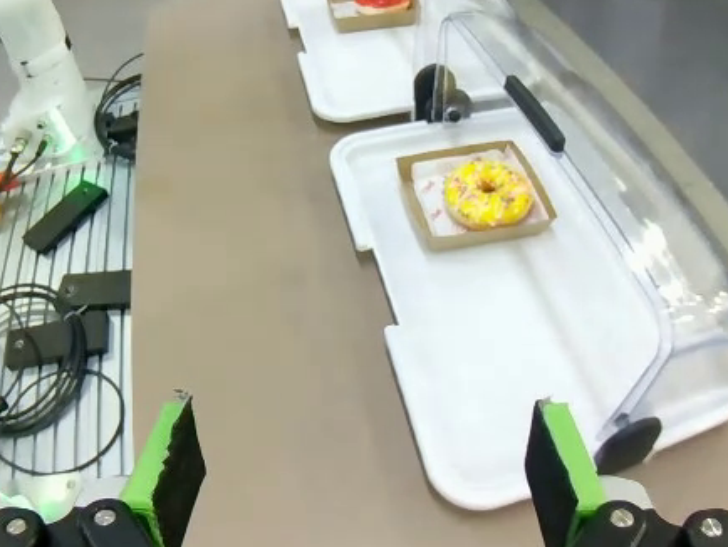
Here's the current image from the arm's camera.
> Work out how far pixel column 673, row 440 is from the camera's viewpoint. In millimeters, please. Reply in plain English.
From the lens, pixel column 673, row 440 is about 450mm away.
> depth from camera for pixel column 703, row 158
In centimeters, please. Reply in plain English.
Measured from the camera, pixel column 703, row 158 is 196.6cm away.
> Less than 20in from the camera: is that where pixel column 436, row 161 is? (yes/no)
no
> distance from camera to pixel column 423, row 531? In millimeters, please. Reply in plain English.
In this image, the depth of pixel column 423, row 531 is roughly 444mm.
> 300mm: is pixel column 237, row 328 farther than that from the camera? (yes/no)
yes
